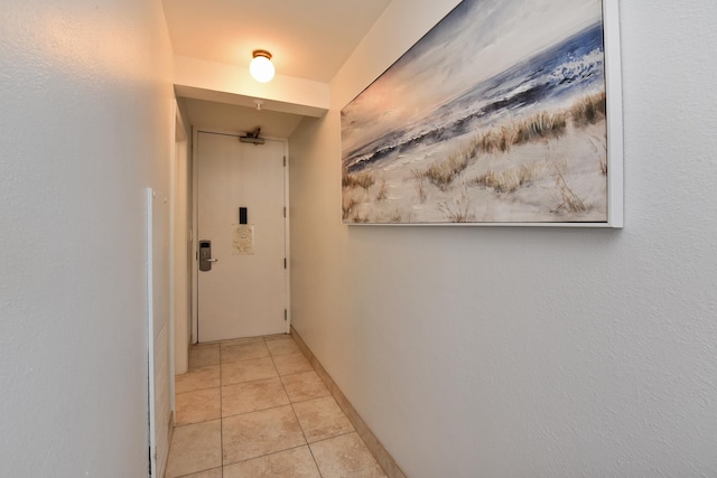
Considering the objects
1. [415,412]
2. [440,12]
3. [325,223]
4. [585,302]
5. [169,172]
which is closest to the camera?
[585,302]

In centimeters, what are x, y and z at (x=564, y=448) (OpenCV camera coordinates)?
(54, 55, 82)

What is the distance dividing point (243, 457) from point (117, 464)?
1.10 m

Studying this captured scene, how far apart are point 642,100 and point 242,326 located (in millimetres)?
3735

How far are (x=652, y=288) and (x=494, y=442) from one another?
70cm

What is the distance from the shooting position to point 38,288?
19.6 inches

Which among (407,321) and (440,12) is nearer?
(440,12)

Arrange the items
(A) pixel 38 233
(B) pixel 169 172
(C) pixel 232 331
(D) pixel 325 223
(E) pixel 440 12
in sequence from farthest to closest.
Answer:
(C) pixel 232 331 > (D) pixel 325 223 > (B) pixel 169 172 > (E) pixel 440 12 > (A) pixel 38 233

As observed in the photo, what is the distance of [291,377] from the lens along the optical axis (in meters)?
2.69

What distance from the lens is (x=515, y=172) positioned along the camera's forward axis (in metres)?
0.89

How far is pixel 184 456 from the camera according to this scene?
1.77 metres

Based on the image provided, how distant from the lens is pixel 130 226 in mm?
1035

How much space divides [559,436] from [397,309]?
816 millimetres

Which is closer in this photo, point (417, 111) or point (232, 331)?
point (417, 111)

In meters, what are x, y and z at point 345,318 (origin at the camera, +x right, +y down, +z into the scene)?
(-0.09, 0.55, 2.18)

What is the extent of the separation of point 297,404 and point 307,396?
4.8 inches

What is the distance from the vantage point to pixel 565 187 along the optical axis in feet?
2.52

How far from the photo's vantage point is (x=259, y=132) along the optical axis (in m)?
3.46

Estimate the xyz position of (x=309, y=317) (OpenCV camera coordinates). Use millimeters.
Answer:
(-470, 757, 3025)

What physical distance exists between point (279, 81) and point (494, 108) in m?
1.76

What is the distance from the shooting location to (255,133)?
11.4ft

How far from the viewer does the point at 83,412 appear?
66 cm
